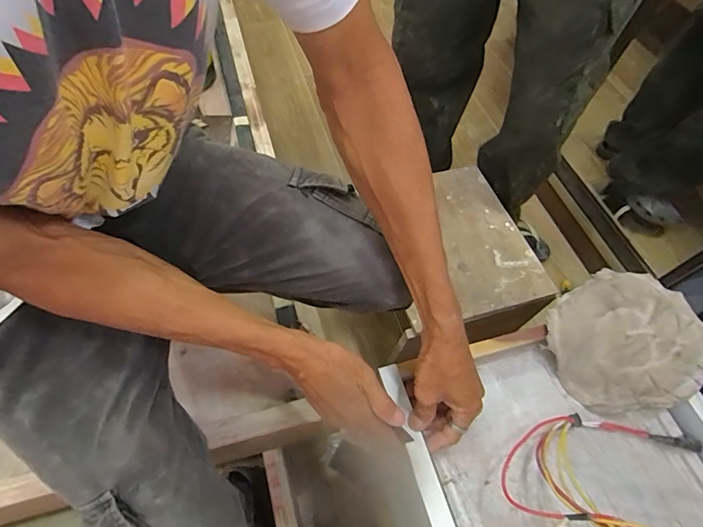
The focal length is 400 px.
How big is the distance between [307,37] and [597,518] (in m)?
0.471

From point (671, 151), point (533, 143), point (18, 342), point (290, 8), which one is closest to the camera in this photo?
point (290, 8)

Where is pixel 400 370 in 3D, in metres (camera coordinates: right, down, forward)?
(0.056, 0.127, 0.486)

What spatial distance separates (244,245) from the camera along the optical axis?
420 millimetres

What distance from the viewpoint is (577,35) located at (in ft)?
2.143

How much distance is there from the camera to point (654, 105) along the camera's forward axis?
50.63 inches

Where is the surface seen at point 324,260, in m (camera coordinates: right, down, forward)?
(-0.029, -0.003, 0.417)

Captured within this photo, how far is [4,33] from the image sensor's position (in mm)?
159

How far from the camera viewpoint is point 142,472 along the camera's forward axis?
0.372 m

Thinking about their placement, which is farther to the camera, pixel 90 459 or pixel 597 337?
pixel 597 337

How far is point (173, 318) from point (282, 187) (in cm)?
17.1

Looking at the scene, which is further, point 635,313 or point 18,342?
point 635,313

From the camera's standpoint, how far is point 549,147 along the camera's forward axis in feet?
2.518

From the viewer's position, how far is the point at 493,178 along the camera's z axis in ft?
3.077

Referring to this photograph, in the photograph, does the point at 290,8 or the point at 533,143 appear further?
the point at 533,143

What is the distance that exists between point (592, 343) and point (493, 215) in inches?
16.91

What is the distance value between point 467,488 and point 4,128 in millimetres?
510

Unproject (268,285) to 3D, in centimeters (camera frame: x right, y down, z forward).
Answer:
(-9.2, 2.4, 43.7)

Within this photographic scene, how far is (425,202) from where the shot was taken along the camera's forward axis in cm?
36.7

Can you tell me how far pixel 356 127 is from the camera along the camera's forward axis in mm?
338

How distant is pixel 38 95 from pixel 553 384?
22.72 inches

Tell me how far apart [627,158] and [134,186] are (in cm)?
149.0

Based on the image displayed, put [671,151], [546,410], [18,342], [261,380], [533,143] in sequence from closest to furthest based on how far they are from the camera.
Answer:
[18,342] → [546,410] → [261,380] → [533,143] → [671,151]
